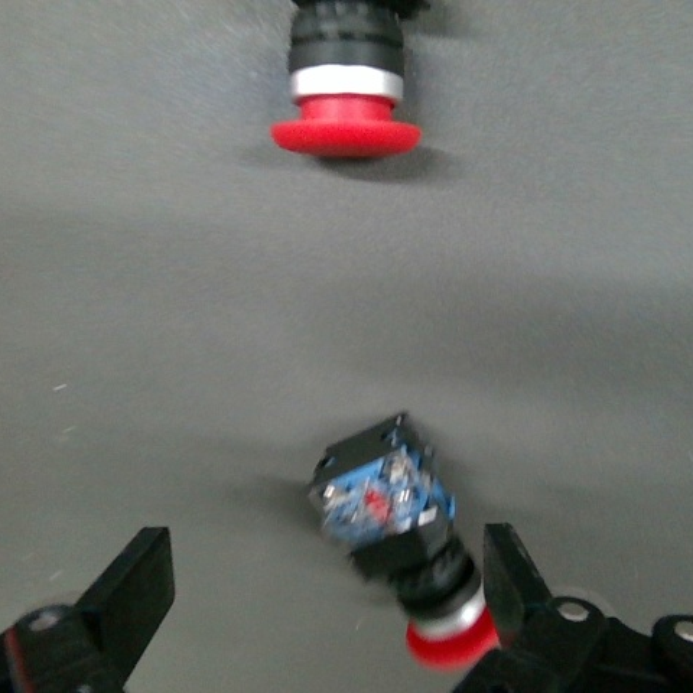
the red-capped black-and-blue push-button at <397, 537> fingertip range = 21 millimeters.
